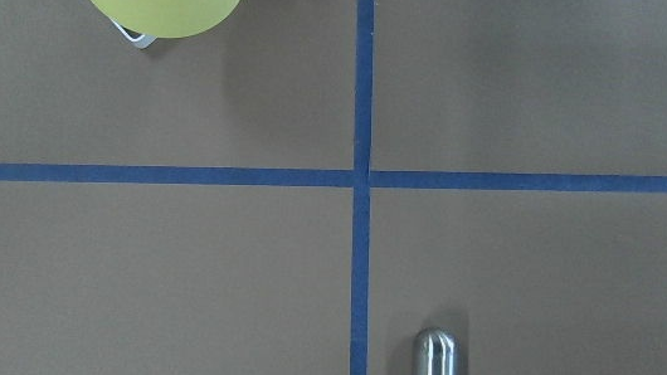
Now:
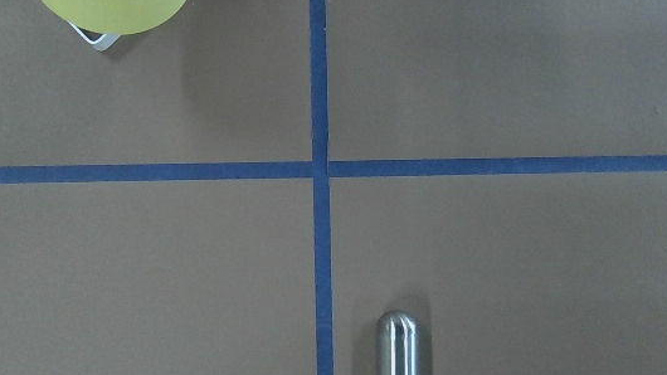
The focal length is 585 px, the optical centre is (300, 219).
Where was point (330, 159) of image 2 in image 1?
[371, 168]
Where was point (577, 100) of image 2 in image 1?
[630, 116]
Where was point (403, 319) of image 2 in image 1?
[441, 336]
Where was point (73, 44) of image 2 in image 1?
[113, 41]
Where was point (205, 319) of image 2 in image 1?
[238, 327]
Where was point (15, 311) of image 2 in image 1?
[45, 312]
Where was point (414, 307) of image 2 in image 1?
[453, 325]
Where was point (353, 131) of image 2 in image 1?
[396, 140]
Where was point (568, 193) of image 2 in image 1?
[616, 213]
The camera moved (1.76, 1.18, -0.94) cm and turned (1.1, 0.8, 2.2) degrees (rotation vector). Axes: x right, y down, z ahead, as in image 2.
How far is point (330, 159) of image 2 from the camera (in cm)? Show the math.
In image 1: (371, 168)
Lens distortion: small
Without the rotation = (371, 168) rotated by (-1.1, -0.8, -2.2) degrees = (361, 177)
Disparity in x = 361 - 330 = 31 px
Pixels from centre = 361 - 300 = 61 px
Depth = (focal length * move right - pixels from centre * move ahead) / disparity = (585 * 1.76 - 61 * (-0.94)) / 31 = (1029.6 - (-57.34)) / 31 = 1086.94 / 31 = 35.1 cm
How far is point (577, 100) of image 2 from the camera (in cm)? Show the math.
In image 1: (630, 116)
Lens distortion: small
Without the rotation = (630, 116) rotated by (-1.1, -0.8, -2.2) degrees = (614, 116)
Disparity in x = 614 - 577 = 37 px
Pixels from centre = 614 - 300 = 314 px
Depth = (focal length * move right - pixels from centre * move ahead) / disparity = (585 * 1.76 - 314 * (-0.94)) / 37 = (1029.6 - (-295.16)) / 37 = 1324.76 / 37 = 35.8 cm
